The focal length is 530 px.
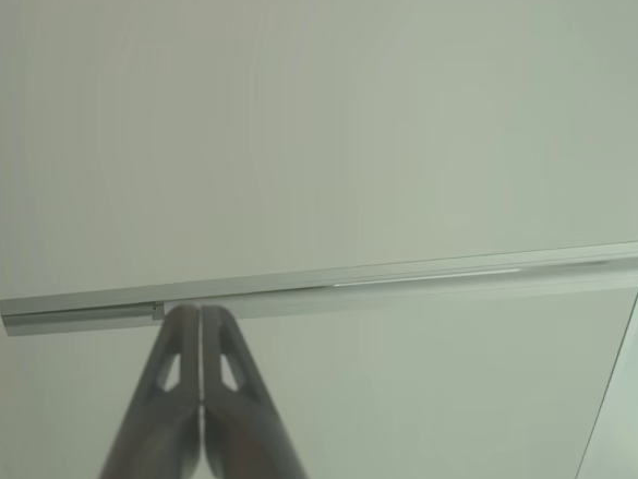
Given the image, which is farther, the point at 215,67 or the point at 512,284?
the point at 512,284

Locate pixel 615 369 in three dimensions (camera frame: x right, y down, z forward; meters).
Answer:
(0.514, 0.230, 1.023)

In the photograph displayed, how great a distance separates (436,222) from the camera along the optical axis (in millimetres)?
807

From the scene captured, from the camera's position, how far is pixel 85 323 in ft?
2.45

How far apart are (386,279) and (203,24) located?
1.460ft

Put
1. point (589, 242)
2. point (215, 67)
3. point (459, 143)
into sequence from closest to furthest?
point (215, 67), point (459, 143), point (589, 242)

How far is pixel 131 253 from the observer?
2.348 feet

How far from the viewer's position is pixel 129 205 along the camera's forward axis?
68.9 cm

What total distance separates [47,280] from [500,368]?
2.467 feet

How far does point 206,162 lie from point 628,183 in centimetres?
59.9

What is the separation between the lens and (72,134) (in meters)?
0.64

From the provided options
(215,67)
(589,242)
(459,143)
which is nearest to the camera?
(215,67)

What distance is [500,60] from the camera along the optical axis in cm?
73.0

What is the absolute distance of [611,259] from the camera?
903 mm

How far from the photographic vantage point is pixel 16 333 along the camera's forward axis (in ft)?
2.36

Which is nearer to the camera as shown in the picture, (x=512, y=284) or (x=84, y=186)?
(x=84, y=186)

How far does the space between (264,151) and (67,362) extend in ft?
1.46

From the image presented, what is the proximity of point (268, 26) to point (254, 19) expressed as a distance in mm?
19

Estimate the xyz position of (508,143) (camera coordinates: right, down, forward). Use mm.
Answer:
(248, -126, 781)

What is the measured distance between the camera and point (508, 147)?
784 mm

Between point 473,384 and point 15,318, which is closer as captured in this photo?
point 15,318

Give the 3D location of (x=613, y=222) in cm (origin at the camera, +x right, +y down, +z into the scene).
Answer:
(42.5, -2.3, 87.3)

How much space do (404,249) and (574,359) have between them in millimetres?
410
